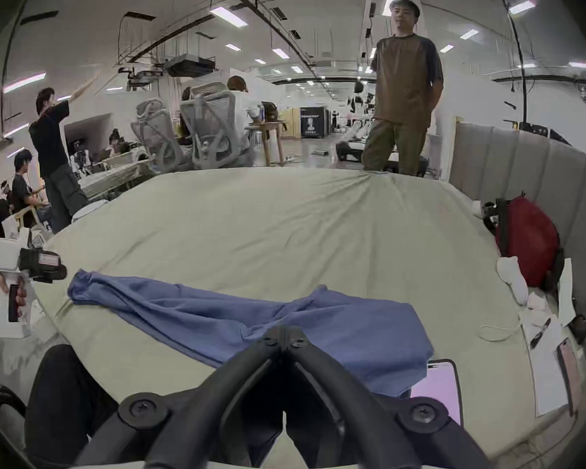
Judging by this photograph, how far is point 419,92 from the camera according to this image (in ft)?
2.793

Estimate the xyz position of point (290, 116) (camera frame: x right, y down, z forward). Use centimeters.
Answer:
(-5.9, -416.6, 641.7)

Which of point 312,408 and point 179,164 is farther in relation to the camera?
point 179,164

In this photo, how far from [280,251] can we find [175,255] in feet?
0.798

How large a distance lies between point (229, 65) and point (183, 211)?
26.129 feet

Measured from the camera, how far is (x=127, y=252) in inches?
16.73

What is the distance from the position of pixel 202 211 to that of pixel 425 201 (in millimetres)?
786

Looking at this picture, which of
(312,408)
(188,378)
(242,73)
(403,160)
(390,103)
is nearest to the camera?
(312,408)

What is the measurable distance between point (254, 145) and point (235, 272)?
1627 mm

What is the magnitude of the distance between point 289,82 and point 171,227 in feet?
25.806

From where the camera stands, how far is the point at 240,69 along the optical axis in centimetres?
571.8

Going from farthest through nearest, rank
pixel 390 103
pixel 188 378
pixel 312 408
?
pixel 390 103 > pixel 188 378 > pixel 312 408

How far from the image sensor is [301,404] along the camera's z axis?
0.223 ft

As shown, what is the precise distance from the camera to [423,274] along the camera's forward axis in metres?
0.336

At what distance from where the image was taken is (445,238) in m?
0.434

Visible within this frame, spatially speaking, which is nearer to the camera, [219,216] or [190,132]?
[219,216]

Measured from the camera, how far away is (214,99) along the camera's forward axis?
3.959 feet

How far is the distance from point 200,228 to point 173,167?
1571mm

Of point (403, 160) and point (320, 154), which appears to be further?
point (320, 154)

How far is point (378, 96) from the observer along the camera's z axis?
1051 millimetres

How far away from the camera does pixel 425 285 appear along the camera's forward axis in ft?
1.017

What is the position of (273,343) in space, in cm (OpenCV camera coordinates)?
(-0.9, 5.1, 8.6)

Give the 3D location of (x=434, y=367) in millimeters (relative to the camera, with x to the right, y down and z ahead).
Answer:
(183, 169, 180)
